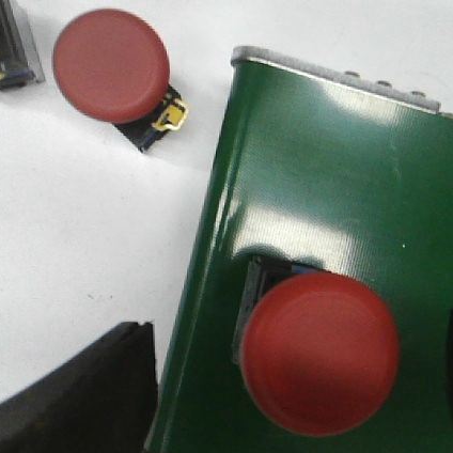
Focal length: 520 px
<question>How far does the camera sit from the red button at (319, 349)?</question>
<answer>The depth is 12.4 centimetres.</answer>
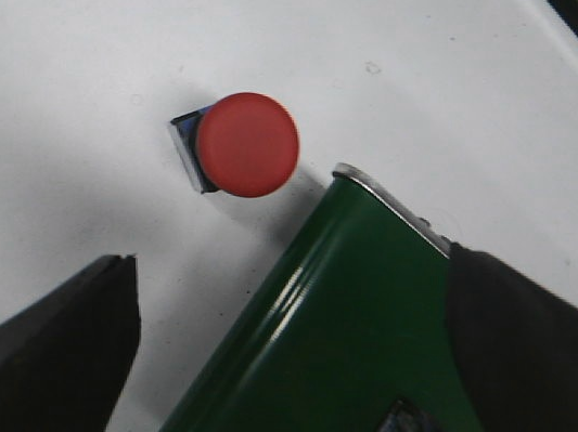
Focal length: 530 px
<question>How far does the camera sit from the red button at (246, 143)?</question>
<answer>The depth is 18.9 centimetres.</answer>
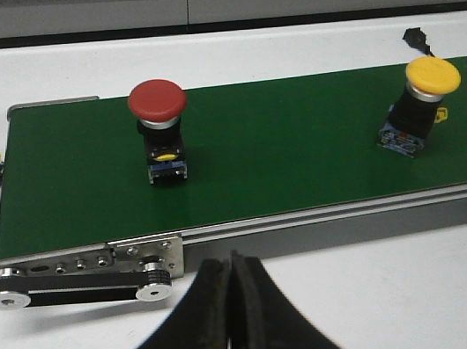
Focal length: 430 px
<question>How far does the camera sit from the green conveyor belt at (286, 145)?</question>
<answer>The depth is 36.5 centimetres.</answer>
